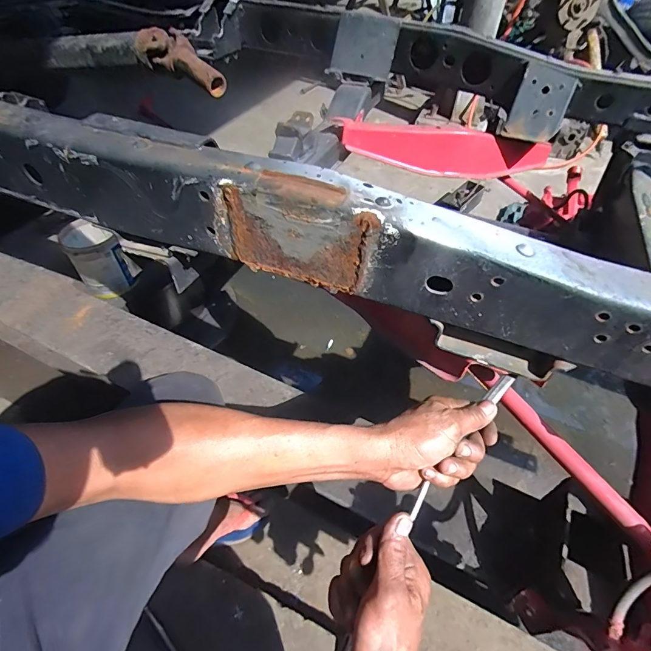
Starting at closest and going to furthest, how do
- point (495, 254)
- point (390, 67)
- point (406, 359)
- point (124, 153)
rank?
point (495, 254), point (124, 153), point (390, 67), point (406, 359)

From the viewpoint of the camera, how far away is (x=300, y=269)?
0.404 meters

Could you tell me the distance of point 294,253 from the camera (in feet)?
1.288

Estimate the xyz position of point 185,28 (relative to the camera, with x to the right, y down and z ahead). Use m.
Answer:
(-0.350, -0.743, 0.965)

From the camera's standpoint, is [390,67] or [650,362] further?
[390,67]

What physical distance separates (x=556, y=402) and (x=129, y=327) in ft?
3.528

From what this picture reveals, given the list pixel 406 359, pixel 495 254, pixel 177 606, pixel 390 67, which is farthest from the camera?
pixel 406 359

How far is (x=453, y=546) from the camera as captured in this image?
484mm

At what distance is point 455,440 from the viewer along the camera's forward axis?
0.343 metres

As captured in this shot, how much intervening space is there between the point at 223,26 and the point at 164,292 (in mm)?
690

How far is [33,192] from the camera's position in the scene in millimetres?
457

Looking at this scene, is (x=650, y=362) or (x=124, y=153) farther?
(x=124, y=153)

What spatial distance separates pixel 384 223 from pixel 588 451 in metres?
1.026

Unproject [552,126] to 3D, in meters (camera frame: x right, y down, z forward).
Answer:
(0.466, -0.410, 0.794)

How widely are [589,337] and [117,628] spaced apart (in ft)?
1.664

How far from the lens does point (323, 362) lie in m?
1.149

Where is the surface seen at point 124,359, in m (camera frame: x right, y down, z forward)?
(-0.344, 0.059, 0.662)

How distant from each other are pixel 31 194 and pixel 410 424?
1.655 feet

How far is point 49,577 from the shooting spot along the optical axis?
0.337m

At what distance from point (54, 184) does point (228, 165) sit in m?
0.225

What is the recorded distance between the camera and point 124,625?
36.2 cm

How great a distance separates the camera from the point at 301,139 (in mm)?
700

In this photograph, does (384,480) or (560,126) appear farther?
(560,126)
